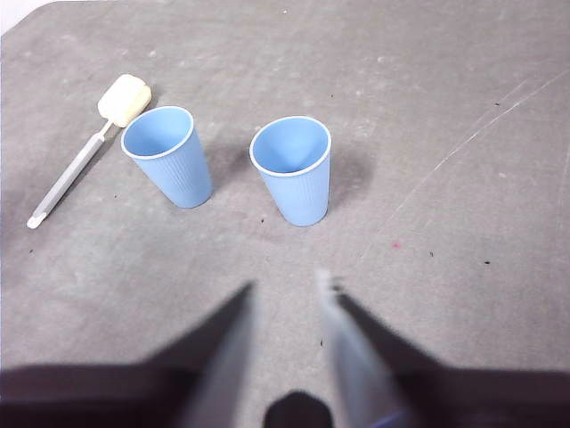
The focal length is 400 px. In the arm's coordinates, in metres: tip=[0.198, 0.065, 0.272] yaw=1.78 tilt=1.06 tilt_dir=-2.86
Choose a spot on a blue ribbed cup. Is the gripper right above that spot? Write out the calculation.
Blue ribbed cup: pixel (158, 140)
Where the gripper would land: below the image
Offset right in the image ≈ -0.185 m
Offset up in the image ≈ 0.306 m
Image right, in the arm's axes = (cos(yaw), sin(yaw)) = (cos(1.78), sin(1.78)) = (-0.208, 0.978)
Image up, in the arm's axes = (-sin(yaw), cos(yaw)) = (-0.978, -0.208)
Move = offset right × image right + offset up × image up = -0.185 × (-0.208, 0.978) + 0.306 × (-0.978, -0.208) = (-0.261, -0.245) m
New position = tip + move = (0.198, 0.065) + (-0.261, -0.245) = (-0.063, -0.180) m
Distance to move = √((-0.261)² + (-0.245)²) = 0.358 m
Lined up (within 0.02 m)? 0.358 ≥ 0.02, so no
